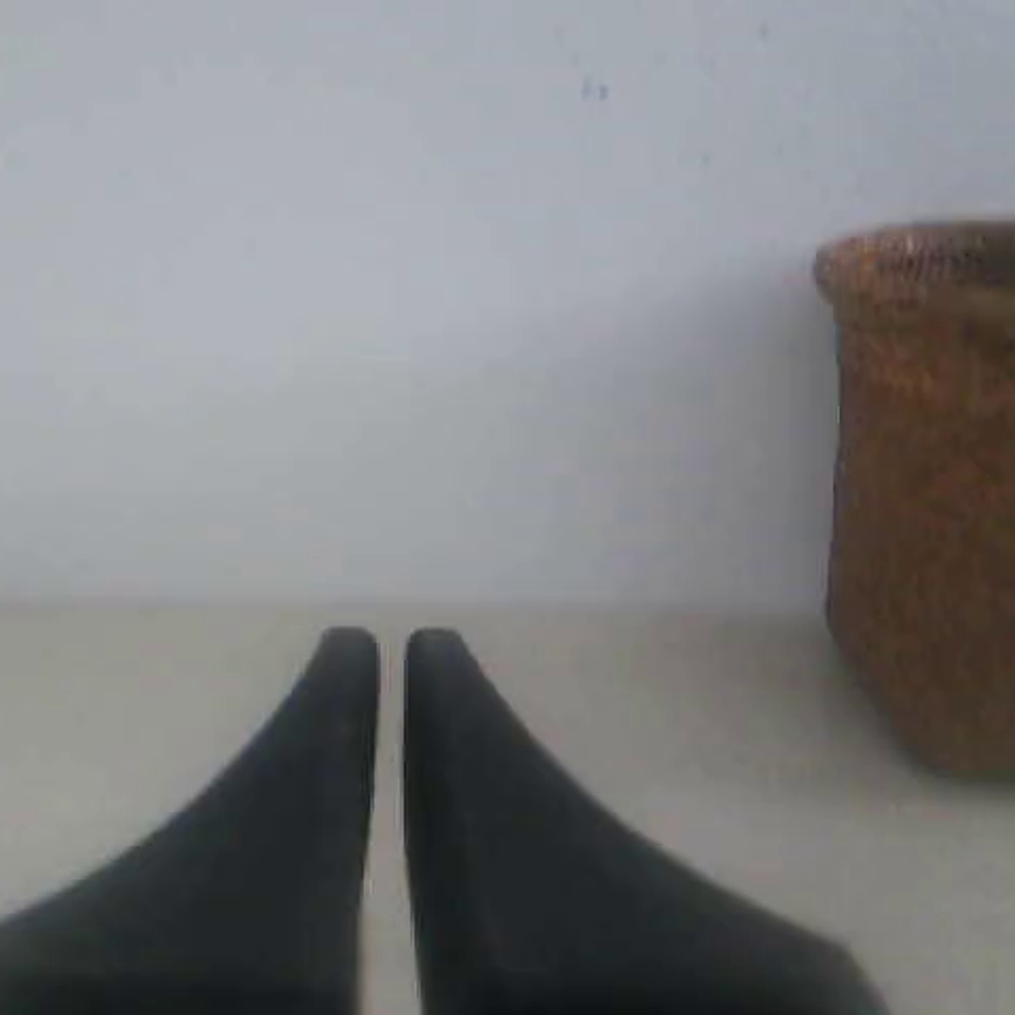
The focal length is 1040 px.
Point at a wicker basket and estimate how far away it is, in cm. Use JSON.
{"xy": [956, 569], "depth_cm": 49.1}
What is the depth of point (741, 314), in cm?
65.0
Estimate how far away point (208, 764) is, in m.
0.531
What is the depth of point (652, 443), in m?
0.678
